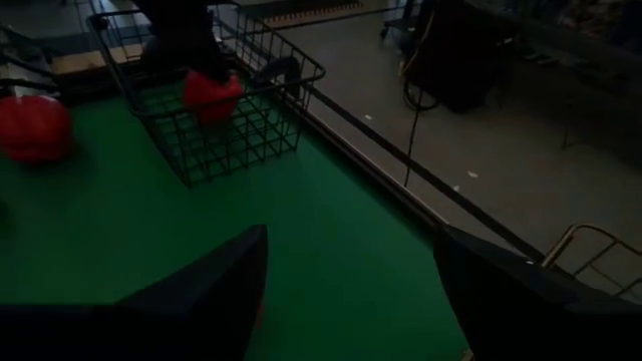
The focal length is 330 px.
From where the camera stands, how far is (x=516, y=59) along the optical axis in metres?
2.442

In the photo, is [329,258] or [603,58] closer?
[329,258]

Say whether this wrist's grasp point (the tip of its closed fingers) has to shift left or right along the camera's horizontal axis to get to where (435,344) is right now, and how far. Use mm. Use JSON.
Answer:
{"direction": "right", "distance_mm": 94}

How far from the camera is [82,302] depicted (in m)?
0.296

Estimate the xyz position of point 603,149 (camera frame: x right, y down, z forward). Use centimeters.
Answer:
(185.9, -21.2, 214.0)

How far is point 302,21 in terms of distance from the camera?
327.7 cm

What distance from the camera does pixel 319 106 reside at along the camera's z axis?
7.212 ft

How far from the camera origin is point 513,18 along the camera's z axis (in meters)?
2.061

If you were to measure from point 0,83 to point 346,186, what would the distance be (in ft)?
1.633

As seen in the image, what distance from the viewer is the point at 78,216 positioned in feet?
1.187

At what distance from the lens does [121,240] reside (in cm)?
34.6

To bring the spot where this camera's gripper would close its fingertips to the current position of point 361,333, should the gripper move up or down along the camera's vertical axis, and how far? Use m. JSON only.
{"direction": "down", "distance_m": 0.122}

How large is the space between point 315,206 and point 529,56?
9.842 feet

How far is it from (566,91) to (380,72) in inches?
61.28

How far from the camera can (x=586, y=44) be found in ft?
6.887

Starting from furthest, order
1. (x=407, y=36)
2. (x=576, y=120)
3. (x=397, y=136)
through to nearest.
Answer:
(x=407, y=36), (x=576, y=120), (x=397, y=136)

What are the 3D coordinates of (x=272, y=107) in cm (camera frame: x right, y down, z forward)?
(-8.4, -12.4, 54.5)

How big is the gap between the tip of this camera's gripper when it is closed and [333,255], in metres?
0.257

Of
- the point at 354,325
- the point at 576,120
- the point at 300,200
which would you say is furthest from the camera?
the point at 576,120

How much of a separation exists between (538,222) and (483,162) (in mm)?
456

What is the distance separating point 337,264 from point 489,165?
1.845m

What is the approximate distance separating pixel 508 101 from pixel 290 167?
2582 mm

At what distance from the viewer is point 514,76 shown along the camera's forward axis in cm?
279.2

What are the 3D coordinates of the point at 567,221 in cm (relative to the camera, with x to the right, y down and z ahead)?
(124.9, 20.0, 165.1)

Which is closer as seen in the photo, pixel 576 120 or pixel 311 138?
pixel 311 138

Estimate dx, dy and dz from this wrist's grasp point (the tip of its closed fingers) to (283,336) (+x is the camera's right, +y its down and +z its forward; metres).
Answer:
(-0.046, 0.121, 0.184)

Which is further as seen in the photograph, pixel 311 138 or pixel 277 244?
pixel 311 138
